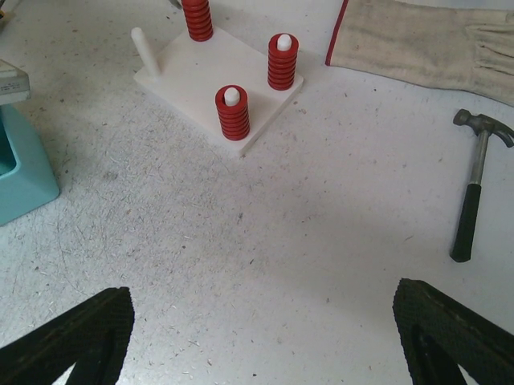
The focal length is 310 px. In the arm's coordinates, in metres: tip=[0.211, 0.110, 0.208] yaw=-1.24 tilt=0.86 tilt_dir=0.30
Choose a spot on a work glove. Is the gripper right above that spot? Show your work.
Work glove: at (432, 47)
Spot straight below the gripper: (252, 313)
Gap right in the image ≈ 0.209 m
Gap up in the image ≈ 0.289 m
Image right, in the arm's axes = (cos(yaw), sin(yaw)) = (cos(-1.24), sin(-1.24)) = (0.325, -0.946)
Image up, in the arm's axes = (-sin(yaw), cos(yaw)) = (0.946, 0.325)
Move = gap right · image right + gap up · image up = 0.209 · (0.325, -0.946) + 0.289 · (0.946, 0.325) = (0.341, -0.104) m
Target = tip + move = (0.211, 0.110) + (0.341, -0.104) = (0.552, 0.006) m
Distance to move = √(0.341² + (-0.104)²) = 0.357 m
Lined up (within 0.02 m)? 0.357 ≥ 0.02, so no
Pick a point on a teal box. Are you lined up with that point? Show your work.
Teal box: at (29, 186)
Spot straight below the gripper: (252, 313)
Gap right in the image ≈ -0.201 m
Gap up in the image ≈ 0.104 m
Image right, in the arm's axes = (cos(yaw), sin(yaw)) = (cos(-1.24), sin(-1.24)) = (0.325, -0.946)
Image up, in the arm's axes = (-sin(yaw), cos(yaw)) = (0.946, 0.325)
Move = gap right · image right + gap up · image up = -0.201 · (0.325, -0.946) + 0.104 · (0.946, 0.325) = (0.033, 0.224) m
Target = tip + move = (0.211, 0.110) + (0.033, 0.224) = (0.244, 0.334) m
Distance to move = √(0.033² + 0.224²) = 0.226 m
Lined up (within 0.02 m)? 0.226 ≥ 0.02, so no
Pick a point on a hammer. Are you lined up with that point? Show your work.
Hammer: at (484, 126)
Spot straight below the gripper: (252, 313)
Gap right in the image ≈ 0.249 m
Gap up in the image ≈ 0.187 m
Image right, in the arm's axes = (cos(yaw), sin(yaw)) = (cos(-1.24), sin(-1.24)) = (0.325, -0.946)
Image up, in the arm's axes = (-sin(yaw), cos(yaw)) = (0.946, 0.325)
Move = gap right · image right + gap up · image up = 0.249 · (0.325, -0.946) + 0.187 · (0.946, 0.325) = (0.258, -0.175) m
Target = tip + move = (0.211, 0.110) + (0.258, -0.175) = (0.469, -0.065) m
Distance to move = √(0.258² + (-0.175)²) = 0.312 m
Lined up (within 0.02 m)? 0.312 ≥ 0.02, so no
